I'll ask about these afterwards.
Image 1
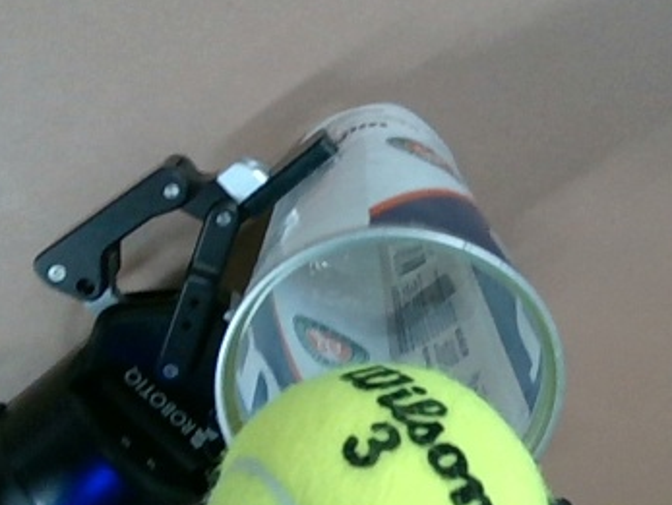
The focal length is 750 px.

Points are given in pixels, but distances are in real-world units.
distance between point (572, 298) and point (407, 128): 6.1 inches.
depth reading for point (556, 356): 6.0 inches.
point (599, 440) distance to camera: 15.6 inches.
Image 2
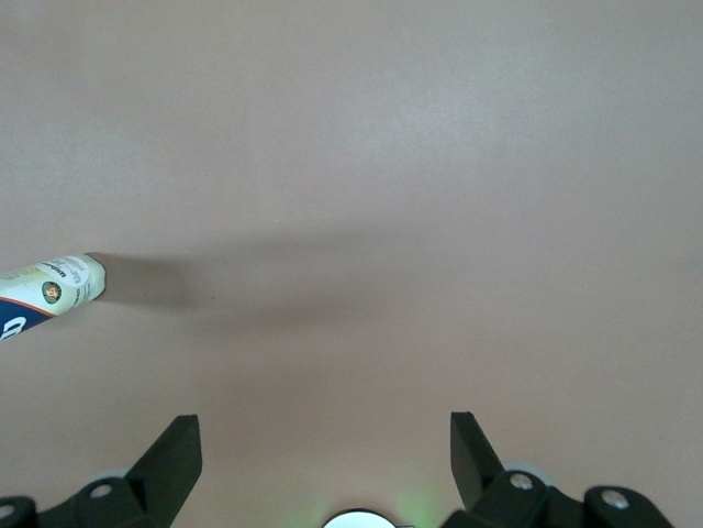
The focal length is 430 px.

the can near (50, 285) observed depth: 20.2 inches.
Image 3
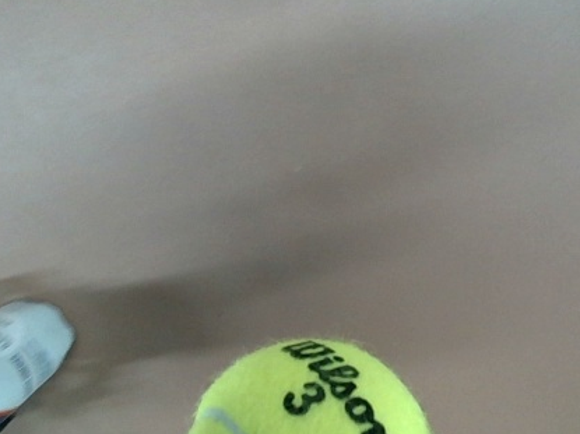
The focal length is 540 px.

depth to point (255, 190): 16.3 inches.
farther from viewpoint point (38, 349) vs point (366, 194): Point (38, 349).
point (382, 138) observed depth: 14.8 inches.
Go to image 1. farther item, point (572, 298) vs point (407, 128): Point (572, 298).
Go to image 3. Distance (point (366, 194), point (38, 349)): 12.2 inches.
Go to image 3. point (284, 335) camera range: 18.1 inches.
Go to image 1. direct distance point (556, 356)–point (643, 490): 12.1 inches.
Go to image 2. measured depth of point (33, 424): 27.2 inches.
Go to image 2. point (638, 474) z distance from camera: 26.4 inches.
